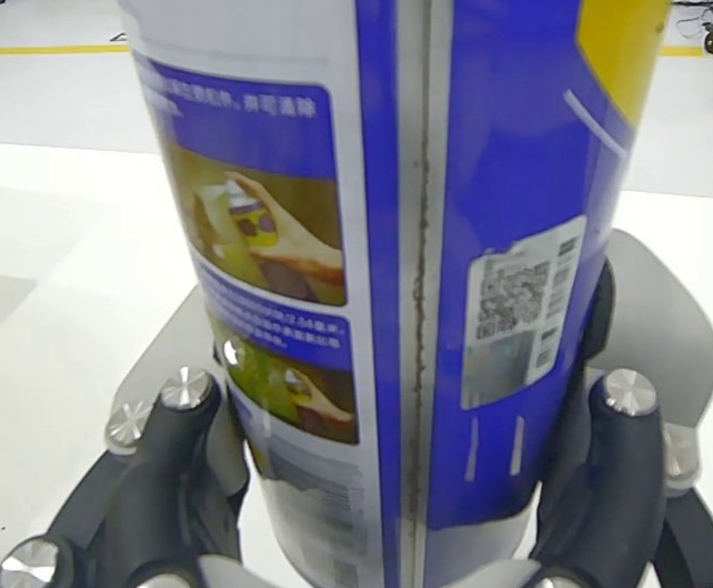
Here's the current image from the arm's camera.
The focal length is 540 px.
the spray can near (405,77) depth (from camera):
0.051 meters
3D dist the spray can near (405,77) to point (87,382):
0.274 meters
point (499,474) or point (698,127) in front:
point (499,474)
estimated depth of point (114,376):
0.275 meters
